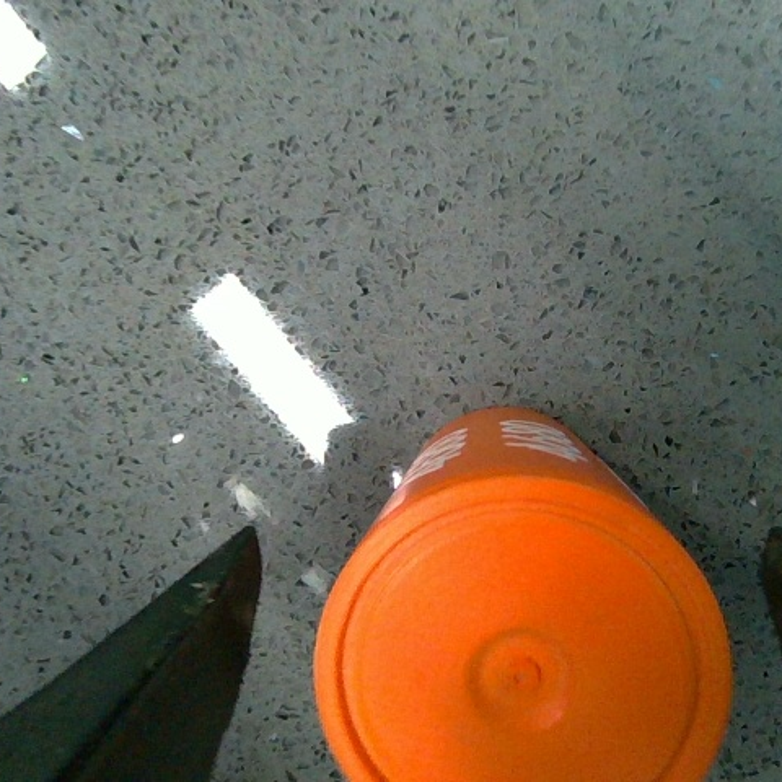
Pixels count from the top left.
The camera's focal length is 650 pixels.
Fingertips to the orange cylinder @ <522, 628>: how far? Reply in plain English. The orange cylinder @ <522, 628> lies roughly 0.032 m from the fingertips.
